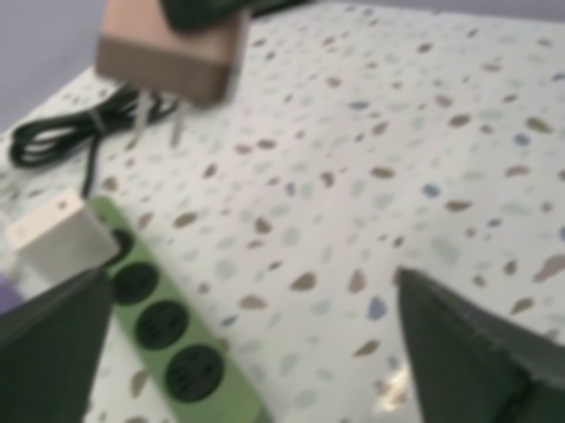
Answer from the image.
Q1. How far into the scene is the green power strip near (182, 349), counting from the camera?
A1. 323 millimetres

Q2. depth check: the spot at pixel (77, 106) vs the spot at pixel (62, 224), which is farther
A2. the spot at pixel (77, 106)

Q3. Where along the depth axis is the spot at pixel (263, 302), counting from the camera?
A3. 375 millimetres

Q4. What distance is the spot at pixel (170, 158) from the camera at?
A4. 508 millimetres

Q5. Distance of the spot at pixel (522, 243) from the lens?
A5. 372 millimetres

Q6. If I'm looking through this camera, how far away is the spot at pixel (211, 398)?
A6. 300 millimetres

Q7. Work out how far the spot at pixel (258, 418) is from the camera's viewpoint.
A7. 291 millimetres

